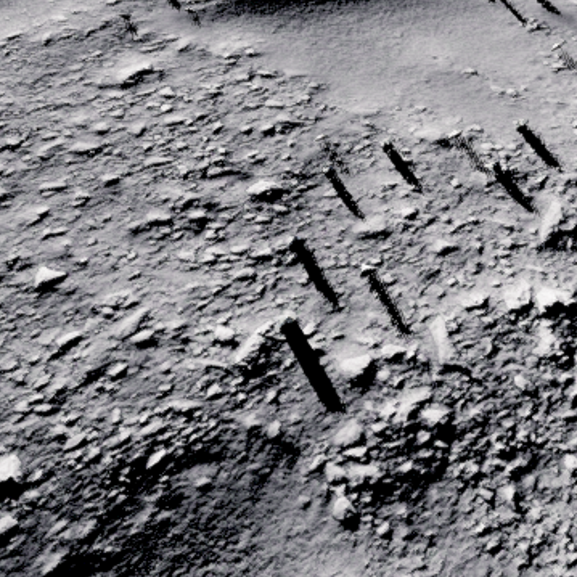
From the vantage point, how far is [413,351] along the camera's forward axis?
1189mm

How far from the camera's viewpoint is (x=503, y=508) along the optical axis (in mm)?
942

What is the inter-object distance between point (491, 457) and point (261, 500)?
473 millimetres

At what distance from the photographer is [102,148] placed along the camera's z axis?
177cm

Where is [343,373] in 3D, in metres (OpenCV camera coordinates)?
(0.13, 0.20, 1.17)

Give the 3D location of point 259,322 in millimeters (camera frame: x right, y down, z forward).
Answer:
(-61, 84, 1282)

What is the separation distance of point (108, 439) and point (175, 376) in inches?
7.1

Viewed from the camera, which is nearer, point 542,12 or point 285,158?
point 285,158

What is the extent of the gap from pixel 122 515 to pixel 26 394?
369 millimetres

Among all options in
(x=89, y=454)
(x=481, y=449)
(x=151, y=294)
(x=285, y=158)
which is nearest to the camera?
(x=481, y=449)

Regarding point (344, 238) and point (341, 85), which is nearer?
point (344, 238)

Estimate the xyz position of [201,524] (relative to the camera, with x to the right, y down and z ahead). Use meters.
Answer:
(-0.15, 0.44, 0.99)

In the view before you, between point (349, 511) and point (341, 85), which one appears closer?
point (349, 511)

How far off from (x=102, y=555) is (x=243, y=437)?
314 millimetres

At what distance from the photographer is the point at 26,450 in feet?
3.69

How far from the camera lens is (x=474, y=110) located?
5.96ft

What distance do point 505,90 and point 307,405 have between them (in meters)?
1.50

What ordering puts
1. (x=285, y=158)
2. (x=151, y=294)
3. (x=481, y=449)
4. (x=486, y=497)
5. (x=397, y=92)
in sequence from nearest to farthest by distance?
(x=486, y=497) < (x=481, y=449) < (x=151, y=294) < (x=285, y=158) < (x=397, y=92)

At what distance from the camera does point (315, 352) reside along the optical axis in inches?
47.7

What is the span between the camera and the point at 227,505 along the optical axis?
1.01 m

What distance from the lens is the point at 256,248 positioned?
144 cm

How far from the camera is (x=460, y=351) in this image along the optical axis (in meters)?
1.18

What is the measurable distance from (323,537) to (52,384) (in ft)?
2.24
